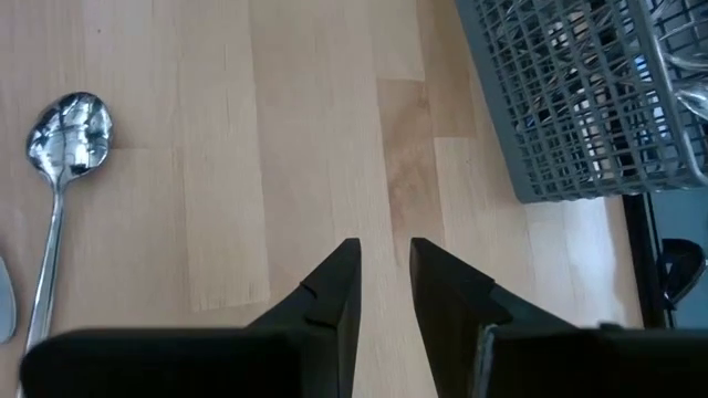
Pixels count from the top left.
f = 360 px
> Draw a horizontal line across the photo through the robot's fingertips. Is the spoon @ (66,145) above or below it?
above
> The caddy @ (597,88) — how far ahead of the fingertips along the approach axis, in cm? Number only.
16.4
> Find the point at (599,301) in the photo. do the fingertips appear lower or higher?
higher
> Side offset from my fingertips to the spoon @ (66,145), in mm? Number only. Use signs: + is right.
-165
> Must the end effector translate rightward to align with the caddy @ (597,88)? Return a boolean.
true
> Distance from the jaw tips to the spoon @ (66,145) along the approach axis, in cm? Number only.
9.4
